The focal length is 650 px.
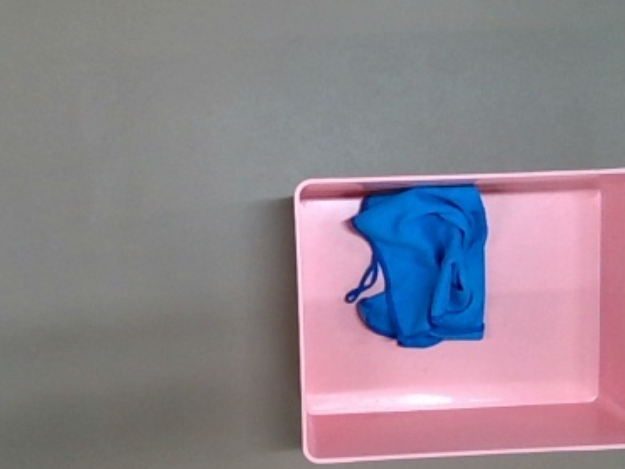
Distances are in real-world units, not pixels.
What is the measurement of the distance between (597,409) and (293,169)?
0.388 metres

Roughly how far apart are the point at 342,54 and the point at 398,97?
68 millimetres

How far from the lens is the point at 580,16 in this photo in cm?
66.8

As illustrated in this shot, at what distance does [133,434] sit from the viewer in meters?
0.639

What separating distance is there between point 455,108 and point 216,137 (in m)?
0.235

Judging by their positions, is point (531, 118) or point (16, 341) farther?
point (531, 118)

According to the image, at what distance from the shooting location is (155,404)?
0.640 meters

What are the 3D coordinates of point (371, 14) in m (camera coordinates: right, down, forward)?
(0.055, -0.210, 0.647)

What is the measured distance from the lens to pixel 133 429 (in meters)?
0.638

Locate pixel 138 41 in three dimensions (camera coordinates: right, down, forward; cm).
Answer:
(-16.7, -18.5, 62.6)

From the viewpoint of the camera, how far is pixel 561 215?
674mm

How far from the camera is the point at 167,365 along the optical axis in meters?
0.640

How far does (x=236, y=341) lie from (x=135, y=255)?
13.2 cm

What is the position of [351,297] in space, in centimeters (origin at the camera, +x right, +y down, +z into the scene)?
(3.7, 6.4, 65.2)

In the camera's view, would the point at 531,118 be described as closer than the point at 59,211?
No

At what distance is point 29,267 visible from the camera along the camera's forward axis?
62.2 centimetres

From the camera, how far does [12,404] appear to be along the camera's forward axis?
2.050ft

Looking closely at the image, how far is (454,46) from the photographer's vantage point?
0.657m

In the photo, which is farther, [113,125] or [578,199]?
[578,199]

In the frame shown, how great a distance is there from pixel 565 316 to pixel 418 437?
7.91 inches

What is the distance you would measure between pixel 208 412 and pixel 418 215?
0.284 m
